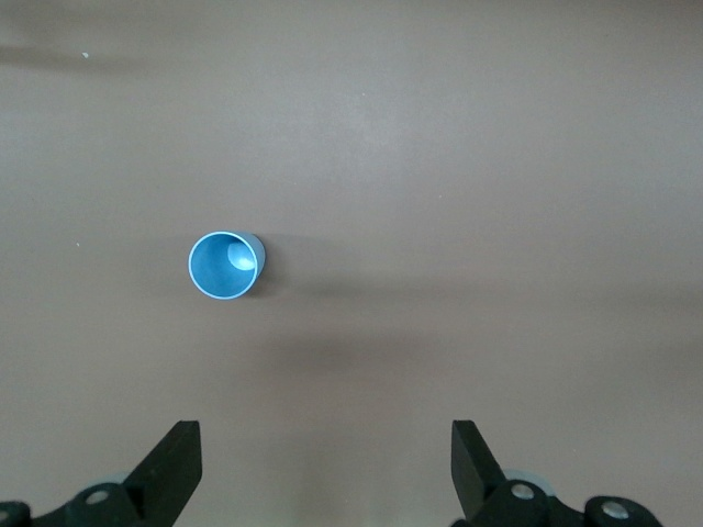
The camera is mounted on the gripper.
Operator: Find the depth of the surface at (533,62).
Robot: 0.534 m
Operator: The surface at (643,264) — depth?
Robot: 0.591 m
Operator: What distance separates the surface at (366,425) from the camera?
Robot: 0.639 m
Operator: Please tell me whether the surface at (576,414) or the surface at (522,119) is farther from the camera.
Robot: the surface at (576,414)
Operator: What's the depth of the surface at (643,479) in this frame?
Robot: 0.663 m
